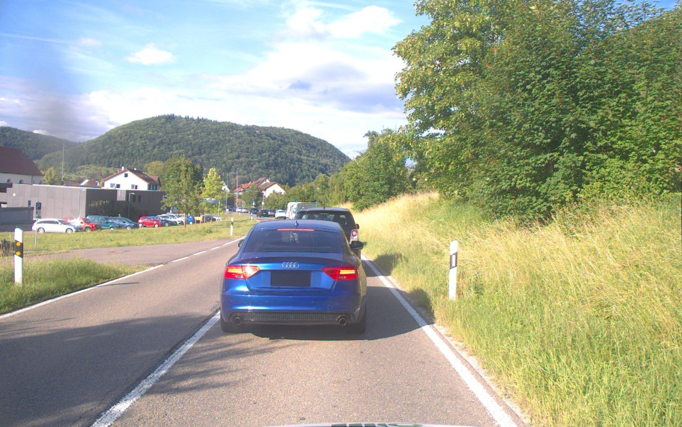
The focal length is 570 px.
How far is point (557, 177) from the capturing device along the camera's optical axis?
1710 cm

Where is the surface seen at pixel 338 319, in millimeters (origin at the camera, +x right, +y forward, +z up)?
(-95, 6459, -1169)

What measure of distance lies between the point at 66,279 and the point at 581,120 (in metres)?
13.8

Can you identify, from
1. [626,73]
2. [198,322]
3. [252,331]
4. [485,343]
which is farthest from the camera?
[626,73]

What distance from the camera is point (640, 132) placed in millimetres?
15294

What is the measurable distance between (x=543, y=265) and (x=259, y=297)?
19.2 ft

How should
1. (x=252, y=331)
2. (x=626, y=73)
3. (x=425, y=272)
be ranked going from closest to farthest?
(x=252, y=331) < (x=425, y=272) < (x=626, y=73)

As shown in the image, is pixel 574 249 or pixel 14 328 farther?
pixel 574 249

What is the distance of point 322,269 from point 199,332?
190 centimetres

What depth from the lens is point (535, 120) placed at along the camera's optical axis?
55.5ft

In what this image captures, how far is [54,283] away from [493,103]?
500 inches

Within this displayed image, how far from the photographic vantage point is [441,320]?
8.26m

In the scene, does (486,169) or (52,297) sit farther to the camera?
(486,169)

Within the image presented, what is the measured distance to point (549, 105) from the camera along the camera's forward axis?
16.1 metres

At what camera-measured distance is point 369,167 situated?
56.7 metres

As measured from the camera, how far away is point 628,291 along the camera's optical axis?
21.5 ft

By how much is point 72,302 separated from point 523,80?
43.1 feet

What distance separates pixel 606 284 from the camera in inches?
305

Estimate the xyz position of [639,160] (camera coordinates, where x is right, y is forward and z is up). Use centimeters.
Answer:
(799, 1565, 129)

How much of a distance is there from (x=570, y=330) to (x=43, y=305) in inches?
305

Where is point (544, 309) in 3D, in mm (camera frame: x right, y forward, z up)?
(2746, 7962, -1316)

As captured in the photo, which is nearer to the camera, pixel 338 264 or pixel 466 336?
pixel 338 264

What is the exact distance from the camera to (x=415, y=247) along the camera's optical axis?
1990cm
